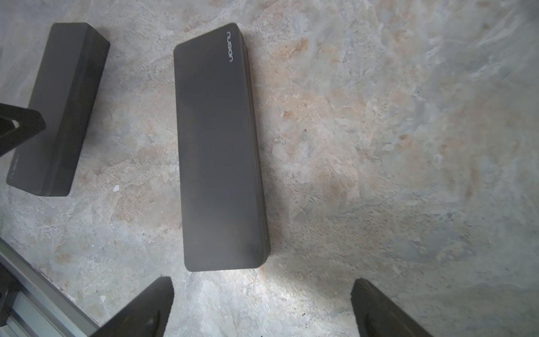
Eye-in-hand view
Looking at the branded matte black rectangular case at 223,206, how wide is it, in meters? ~0.074 m
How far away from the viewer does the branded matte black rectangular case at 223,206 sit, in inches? ~6.2 in
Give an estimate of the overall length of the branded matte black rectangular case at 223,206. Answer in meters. ~0.200 m
